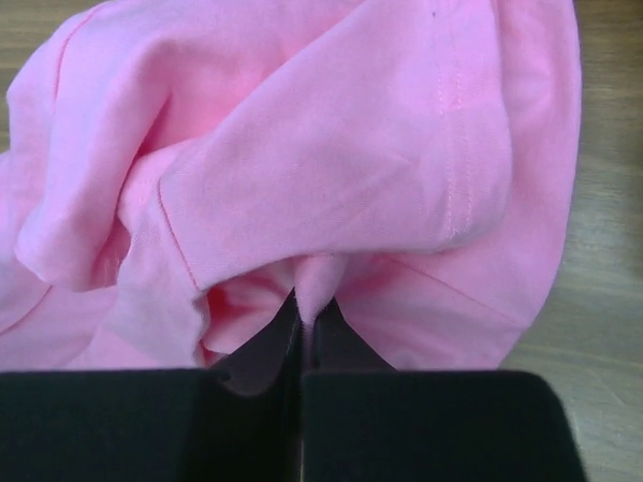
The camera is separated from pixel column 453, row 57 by 12.6 cm.
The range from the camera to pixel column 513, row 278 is 15.0 cm.
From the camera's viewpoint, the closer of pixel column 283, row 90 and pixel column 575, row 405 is pixel column 283, row 90.
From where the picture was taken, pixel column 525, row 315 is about 15.2 cm away.
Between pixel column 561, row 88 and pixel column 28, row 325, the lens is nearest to pixel column 561, row 88.
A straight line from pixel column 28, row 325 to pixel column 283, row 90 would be 20.4 cm long.
